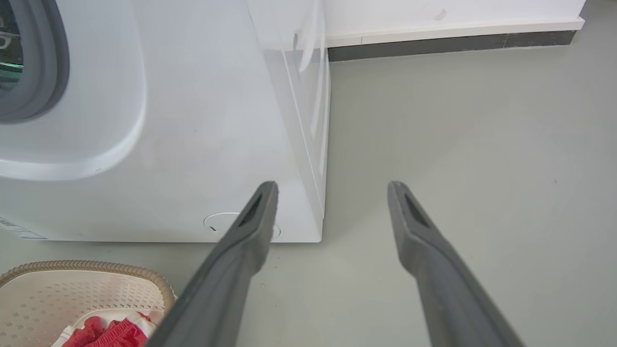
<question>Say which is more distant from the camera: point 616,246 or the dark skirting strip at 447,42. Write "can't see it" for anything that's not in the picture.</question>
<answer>The dark skirting strip at 447,42</answer>
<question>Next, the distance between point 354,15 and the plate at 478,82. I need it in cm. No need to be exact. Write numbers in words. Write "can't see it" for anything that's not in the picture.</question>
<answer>can't see it</answer>
